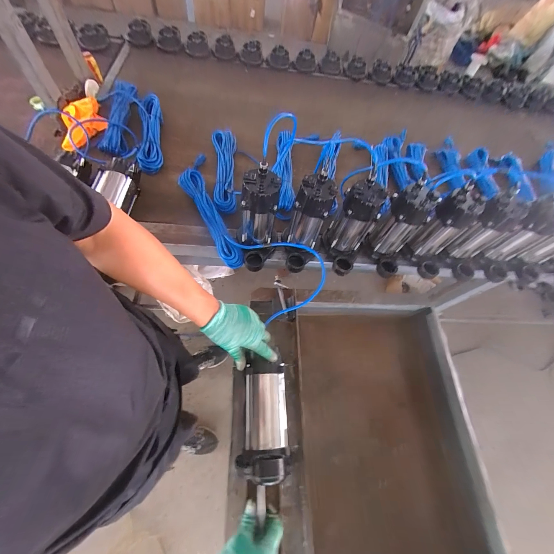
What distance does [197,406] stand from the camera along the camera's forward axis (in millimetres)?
1209

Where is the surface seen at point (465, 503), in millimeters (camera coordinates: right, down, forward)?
(444, 534, 587)

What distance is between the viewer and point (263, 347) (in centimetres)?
50.2

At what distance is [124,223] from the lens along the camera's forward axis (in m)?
0.367

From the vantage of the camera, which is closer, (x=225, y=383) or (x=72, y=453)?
(x=72, y=453)

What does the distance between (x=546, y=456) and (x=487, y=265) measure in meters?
1.322

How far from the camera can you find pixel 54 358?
0.201 metres

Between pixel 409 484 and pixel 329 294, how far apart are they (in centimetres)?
53.1

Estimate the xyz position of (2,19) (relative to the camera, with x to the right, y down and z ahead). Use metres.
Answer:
(-0.625, -0.585, 0.566)

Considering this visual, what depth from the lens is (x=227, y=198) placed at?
0.765 m

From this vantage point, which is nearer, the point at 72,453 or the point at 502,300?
the point at 72,453

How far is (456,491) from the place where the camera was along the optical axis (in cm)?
60.6

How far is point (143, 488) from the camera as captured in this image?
44.2 centimetres

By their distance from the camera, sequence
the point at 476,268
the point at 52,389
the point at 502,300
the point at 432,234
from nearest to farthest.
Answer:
1. the point at 52,389
2. the point at 432,234
3. the point at 476,268
4. the point at 502,300

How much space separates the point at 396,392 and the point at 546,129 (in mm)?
1645

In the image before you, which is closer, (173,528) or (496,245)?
(496,245)

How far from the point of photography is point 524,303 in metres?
1.731

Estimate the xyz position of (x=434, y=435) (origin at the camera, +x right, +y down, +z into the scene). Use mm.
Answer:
(428, 431, 676)

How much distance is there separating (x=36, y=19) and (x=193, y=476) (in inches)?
76.88

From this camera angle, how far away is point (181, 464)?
109.9 centimetres

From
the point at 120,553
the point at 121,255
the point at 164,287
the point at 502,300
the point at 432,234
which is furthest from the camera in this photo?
the point at 502,300

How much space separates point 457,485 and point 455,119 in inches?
63.42

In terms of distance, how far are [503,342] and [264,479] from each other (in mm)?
1814
